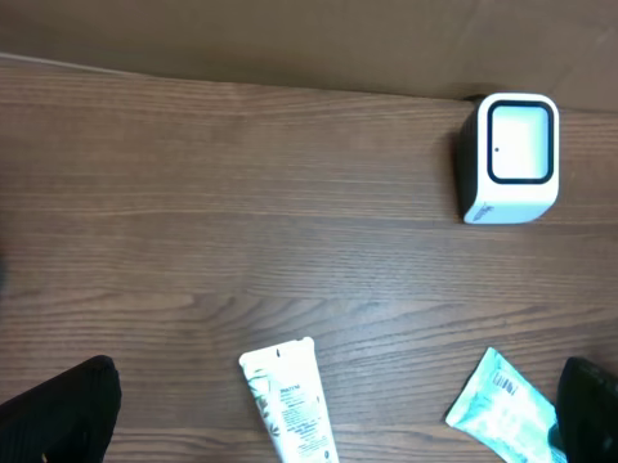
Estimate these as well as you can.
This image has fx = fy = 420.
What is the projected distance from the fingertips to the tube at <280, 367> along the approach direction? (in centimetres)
Something like 21.8 cm.
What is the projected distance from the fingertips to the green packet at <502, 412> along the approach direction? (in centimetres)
Something like 22.3 cm.
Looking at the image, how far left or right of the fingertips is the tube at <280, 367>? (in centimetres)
My estimate is 4.8 cm left.
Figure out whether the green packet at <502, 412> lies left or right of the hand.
Right for the green packet at <502, 412>.
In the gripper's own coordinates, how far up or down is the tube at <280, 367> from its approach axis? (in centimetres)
Move 20.6 cm down.
